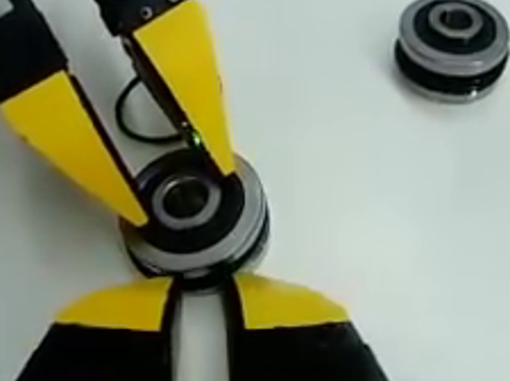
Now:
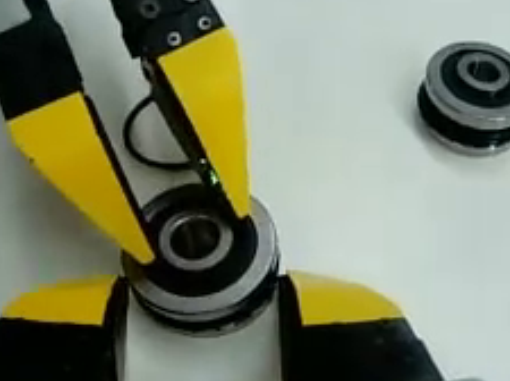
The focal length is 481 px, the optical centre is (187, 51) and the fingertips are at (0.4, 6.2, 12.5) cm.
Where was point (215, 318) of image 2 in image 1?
[208, 274]
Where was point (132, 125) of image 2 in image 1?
[123, 105]
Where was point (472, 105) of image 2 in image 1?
[446, 53]
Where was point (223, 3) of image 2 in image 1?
out of view
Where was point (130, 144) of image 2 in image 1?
[121, 121]
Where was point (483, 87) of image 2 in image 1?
[457, 35]
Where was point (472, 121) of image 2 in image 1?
[447, 68]
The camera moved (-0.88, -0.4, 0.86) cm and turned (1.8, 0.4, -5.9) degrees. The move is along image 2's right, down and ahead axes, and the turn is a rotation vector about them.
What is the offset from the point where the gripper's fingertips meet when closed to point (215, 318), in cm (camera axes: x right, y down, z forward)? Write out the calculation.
Match in image 1: (208, 274)
Lens distortion: too large to triangulate
Depth ≈ 10.7 cm
Right of the camera ≈ 0.7 cm
Down from the camera ≈ 6.7 cm
Offset = (right, down, depth) - fingertips = (0.7, 6.7, 10.7) - (0.4, 6.2, 12.5) = (0.3, 0.5, -1.8) cm
Between the fingers? yes
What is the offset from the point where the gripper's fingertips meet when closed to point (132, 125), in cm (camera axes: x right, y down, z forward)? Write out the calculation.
Match in image 1: (123, 105)
Lens distortion: small
With the camera's turn undone = (123, 105) rotated by (-1.8, -0.4, 5.9) degrees = (113, 113)
Parallax in x = 113 - 132 = -19 px
Pixels from centre = 113 - 187 = -74 px
Depth = (focal length · move right - pixels from centre · move ahead) / parallax = (481 · (-0.88) - (-74) · 0.86) / (-19) = (-423.28 - (-63.64)) / (-19) = -359.64 / (-19) = 18.9 cm
Right of the camera = (x - centre x) · depth / focal length = (132 - 187) · 18.9 / 481 = -2.2 cm
Down from the camera = (y - centre y) · depth / focal length = (125 - 51) · 18.9 / 481 = 2.9 cm
Offset = (right, down, depth) - fingertips = (-2.2, 2.9, 18.9) - (0.4, 6.2, 12.5) = (-2.6, -3.3, 6.4) cm
Between the fingers? no
